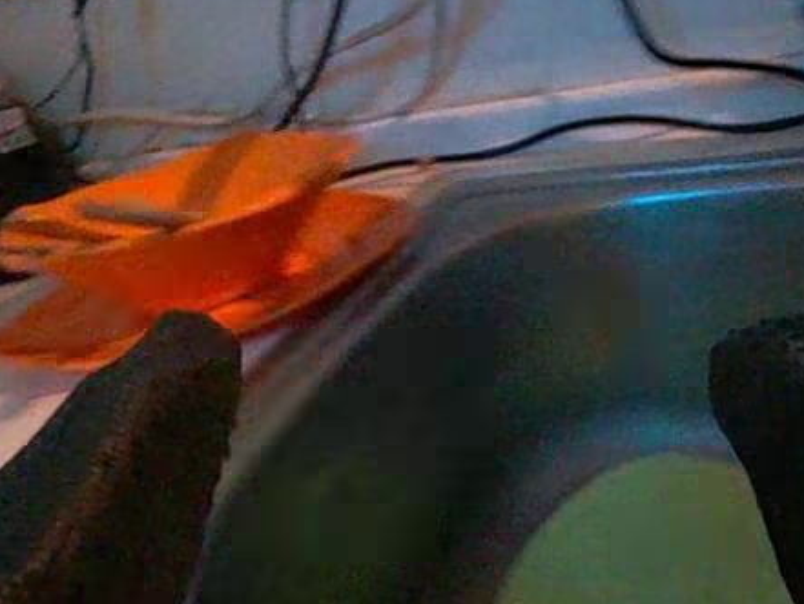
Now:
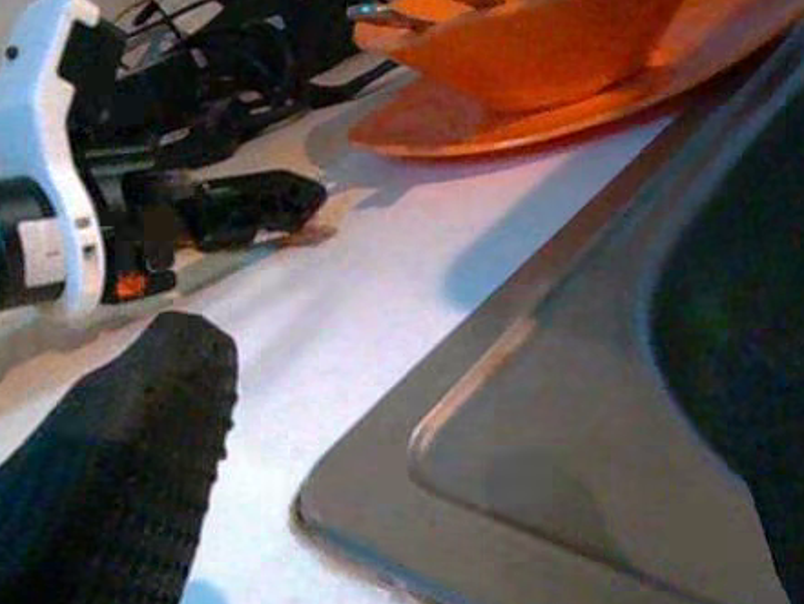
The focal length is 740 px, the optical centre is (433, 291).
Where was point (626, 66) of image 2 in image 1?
[262, 276]
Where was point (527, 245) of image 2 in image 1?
hidden
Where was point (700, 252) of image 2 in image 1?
[279, 473]
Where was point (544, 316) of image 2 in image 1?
hidden
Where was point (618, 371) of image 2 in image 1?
out of view
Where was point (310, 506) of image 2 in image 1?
out of view
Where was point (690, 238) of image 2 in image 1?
[265, 462]
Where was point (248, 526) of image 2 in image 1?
out of view
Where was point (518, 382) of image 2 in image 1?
out of view
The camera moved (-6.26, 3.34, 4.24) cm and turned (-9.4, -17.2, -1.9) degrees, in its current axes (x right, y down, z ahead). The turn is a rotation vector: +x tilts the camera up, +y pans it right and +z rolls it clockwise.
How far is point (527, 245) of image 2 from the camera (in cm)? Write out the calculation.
Match in image 1: hidden, so can't triangulate
Depth by eye: about 25.7 cm
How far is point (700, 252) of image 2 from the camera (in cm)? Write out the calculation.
Match in image 1: (279, 473)
Lens distortion: small
Corrected for the turn = (279, 473) rotated by (9.4, 17.2, 1.9) degrees = (501, 344)
Disparity in x = 501 - 700 = -199 px
Pixels from centre = 501 - 433 = 68 px
Depth = (focal length * move right - pixels from centre * move ahead) / disparity = (740 * (-6.26) - 68 * 4.24) / (-199) = (-4632.4 - 288.32) / (-199) = -4920.72 / (-199) = 24.7 cm
